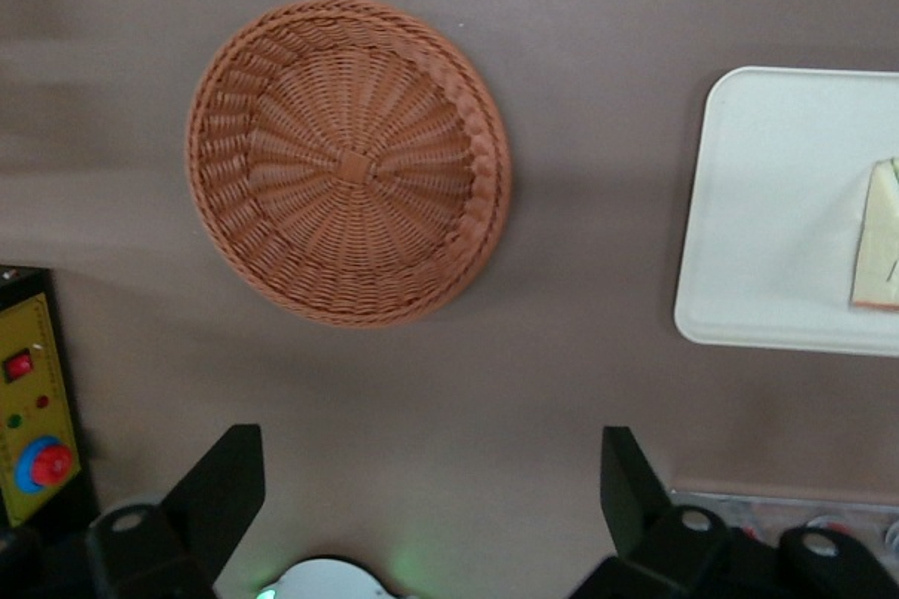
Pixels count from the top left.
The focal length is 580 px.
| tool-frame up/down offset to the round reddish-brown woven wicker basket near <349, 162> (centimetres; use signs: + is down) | -7 |
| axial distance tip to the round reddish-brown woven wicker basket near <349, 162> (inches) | 16 |
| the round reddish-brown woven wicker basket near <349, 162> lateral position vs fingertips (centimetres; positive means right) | -11 |
